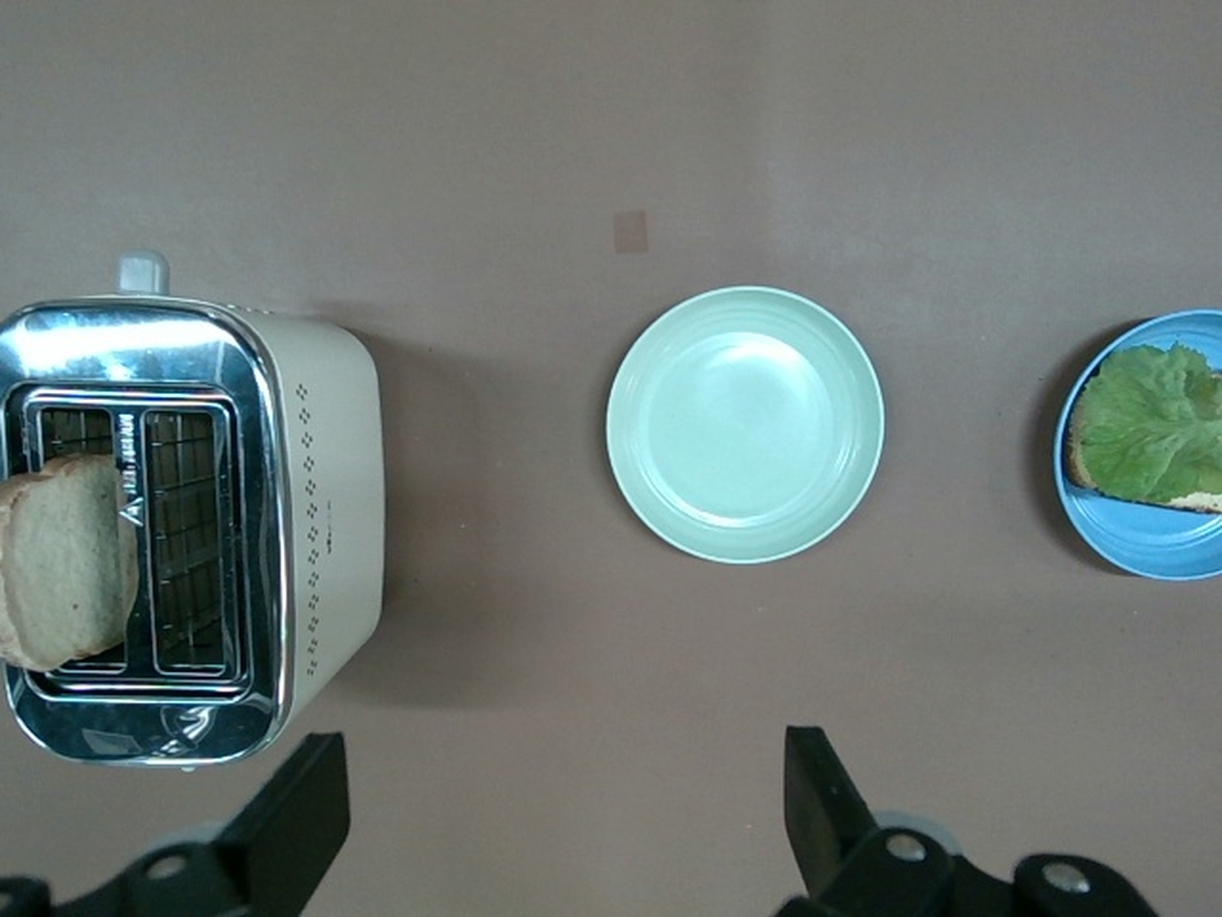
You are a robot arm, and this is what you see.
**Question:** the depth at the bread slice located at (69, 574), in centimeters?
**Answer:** 36.5 cm.

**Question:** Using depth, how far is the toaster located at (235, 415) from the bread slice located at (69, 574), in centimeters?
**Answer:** 11.3 cm.

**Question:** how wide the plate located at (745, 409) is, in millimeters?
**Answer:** 199 mm.

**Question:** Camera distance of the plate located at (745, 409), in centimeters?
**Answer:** 54.6 cm.

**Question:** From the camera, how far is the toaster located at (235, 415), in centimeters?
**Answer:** 37.1 cm.

